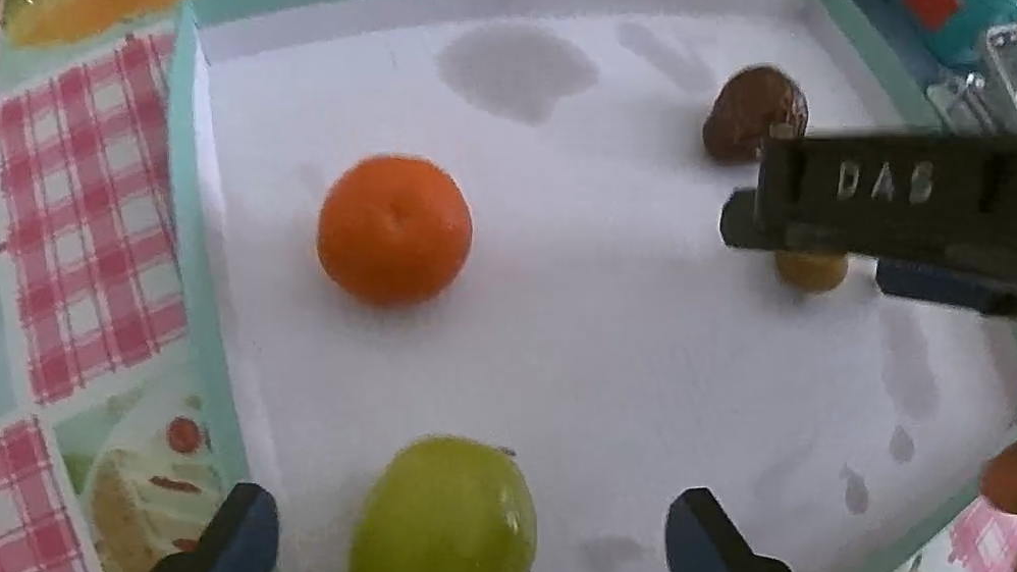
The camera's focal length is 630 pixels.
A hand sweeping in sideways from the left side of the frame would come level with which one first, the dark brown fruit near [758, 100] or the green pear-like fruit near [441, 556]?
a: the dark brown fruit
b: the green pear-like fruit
b: the green pear-like fruit
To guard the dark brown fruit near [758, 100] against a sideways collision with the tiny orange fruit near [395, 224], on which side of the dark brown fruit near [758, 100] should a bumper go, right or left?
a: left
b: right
a: left
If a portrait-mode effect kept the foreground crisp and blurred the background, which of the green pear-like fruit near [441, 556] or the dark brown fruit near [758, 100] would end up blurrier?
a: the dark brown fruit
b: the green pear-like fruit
a: the dark brown fruit
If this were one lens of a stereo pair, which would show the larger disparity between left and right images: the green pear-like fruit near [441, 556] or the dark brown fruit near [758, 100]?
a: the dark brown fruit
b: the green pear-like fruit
b: the green pear-like fruit
